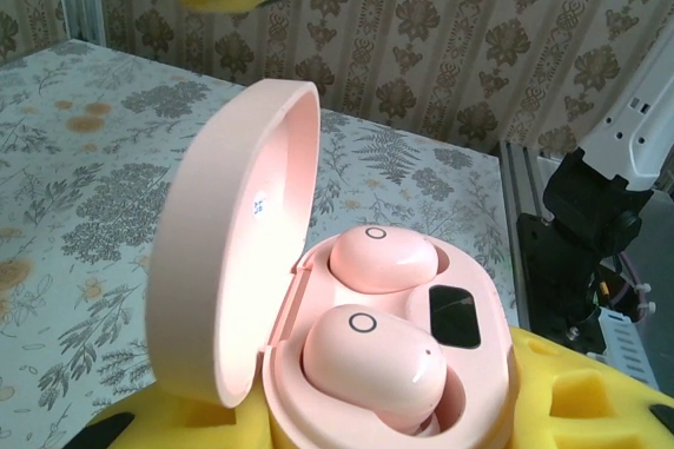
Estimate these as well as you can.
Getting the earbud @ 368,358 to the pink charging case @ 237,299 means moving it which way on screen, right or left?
left

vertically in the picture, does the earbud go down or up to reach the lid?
up

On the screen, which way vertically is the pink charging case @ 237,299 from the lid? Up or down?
down

